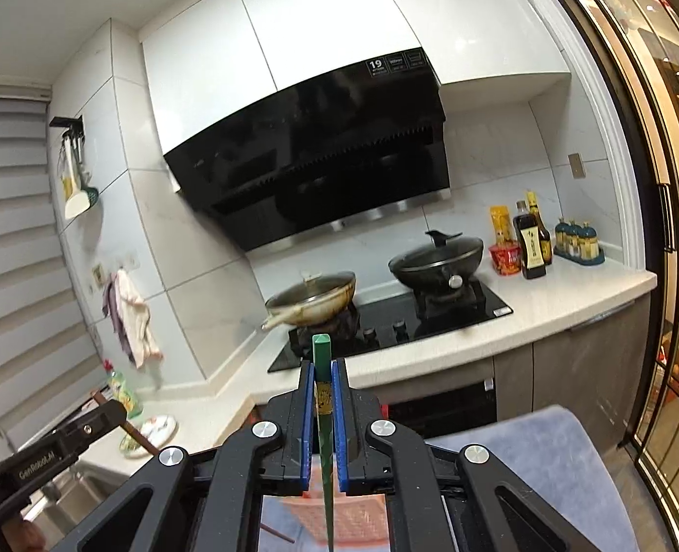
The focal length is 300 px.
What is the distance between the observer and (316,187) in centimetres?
108.5

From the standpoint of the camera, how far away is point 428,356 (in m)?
0.700

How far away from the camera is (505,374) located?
2.251ft

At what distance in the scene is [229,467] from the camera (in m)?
0.058

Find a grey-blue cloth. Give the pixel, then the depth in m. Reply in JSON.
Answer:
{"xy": [542, 456], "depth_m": 0.342}

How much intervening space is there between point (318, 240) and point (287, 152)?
46.8cm

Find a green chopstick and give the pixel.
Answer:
(323, 436)

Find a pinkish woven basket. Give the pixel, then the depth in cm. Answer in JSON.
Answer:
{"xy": [347, 517], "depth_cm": 29.2}

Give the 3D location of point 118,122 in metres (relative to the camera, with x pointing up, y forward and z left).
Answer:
(0.504, 0.673, 0.685)

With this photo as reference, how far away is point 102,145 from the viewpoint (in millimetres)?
695

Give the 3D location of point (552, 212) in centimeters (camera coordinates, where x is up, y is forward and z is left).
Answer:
(30.1, 108.9, -96.1)

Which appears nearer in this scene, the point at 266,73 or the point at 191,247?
the point at 266,73

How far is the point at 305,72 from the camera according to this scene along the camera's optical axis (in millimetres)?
745

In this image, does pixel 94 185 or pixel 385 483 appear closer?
pixel 385 483

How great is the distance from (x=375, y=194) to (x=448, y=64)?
565 millimetres

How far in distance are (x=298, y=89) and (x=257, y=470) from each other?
91.2cm

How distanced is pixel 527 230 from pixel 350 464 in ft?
3.406

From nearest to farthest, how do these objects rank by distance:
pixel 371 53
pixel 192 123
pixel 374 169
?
pixel 371 53 → pixel 192 123 → pixel 374 169

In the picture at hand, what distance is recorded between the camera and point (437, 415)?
74.2 cm

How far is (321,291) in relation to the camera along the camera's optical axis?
93.3 cm
